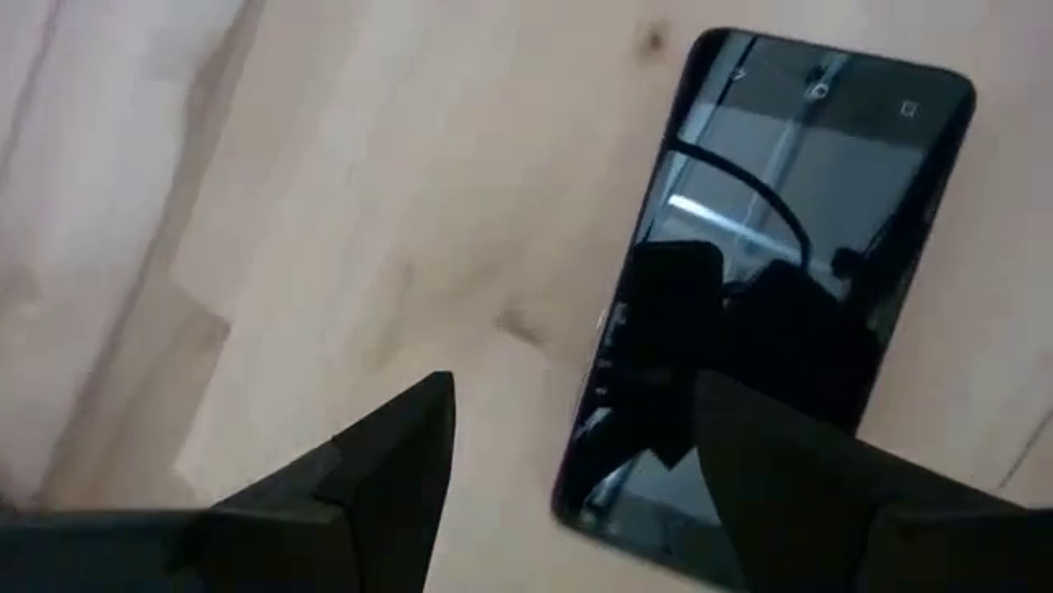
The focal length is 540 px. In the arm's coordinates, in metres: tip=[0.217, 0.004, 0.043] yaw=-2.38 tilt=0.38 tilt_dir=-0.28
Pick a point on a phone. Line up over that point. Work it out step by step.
Phone: pixel (813, 137)
Going straight down, the gripper lands at: (599, 363)
Offset right in the image ≈ 0.057 m
Offset up in the image ≈ 0.061 m
Image right, in the arm's axes = (cos(yaw), sin(yaw)) = (cos(-2.38), sin(-2.38)) = (-0.724, -0.690)
Image up, in the arm's axes = (-sin(yaw), cos(yaw)) = (0.690, -0.724)
Move = offset right × image right + offset up × image up = 0.057 × (-0.724, -0.690) + 0.061 × (0.690, -0.724) = (0.001, -0.083) m
New position = tip + move = (0.217, 0.004) + (0.001, -0.083) = (0.218, -0.079) m
Distance to move = √(0.001² + (-0.083)²) = 0.083 m
Lined up to begin with (within 0.02 m)? 0.083 ≥ 0.02, so no
